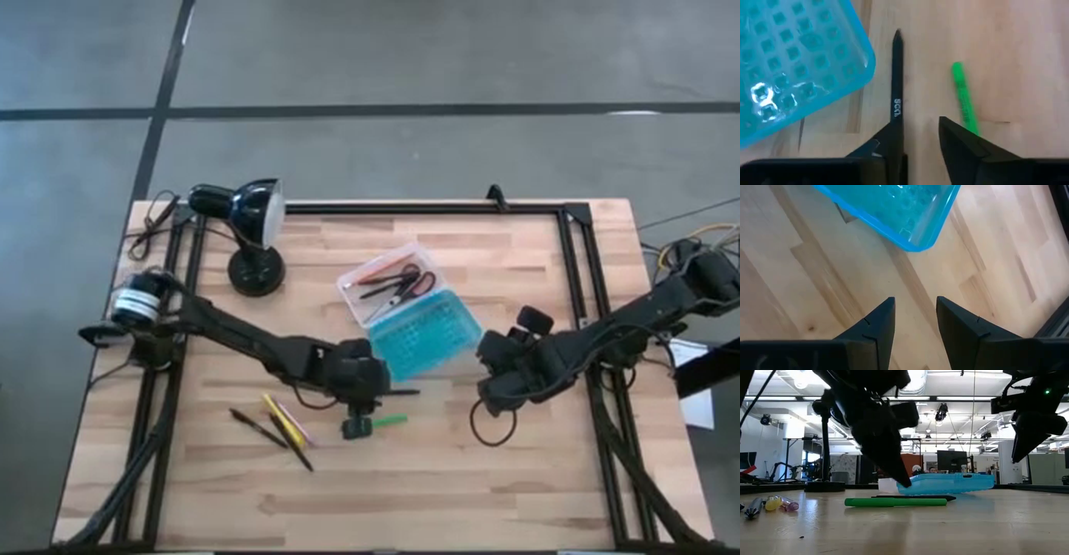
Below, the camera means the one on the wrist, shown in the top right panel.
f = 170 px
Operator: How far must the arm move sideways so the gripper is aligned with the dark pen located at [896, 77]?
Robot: That's 0.7 inches left.
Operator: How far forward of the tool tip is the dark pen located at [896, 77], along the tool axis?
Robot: The dark pen located at [896, 77]: 1.6 inches.
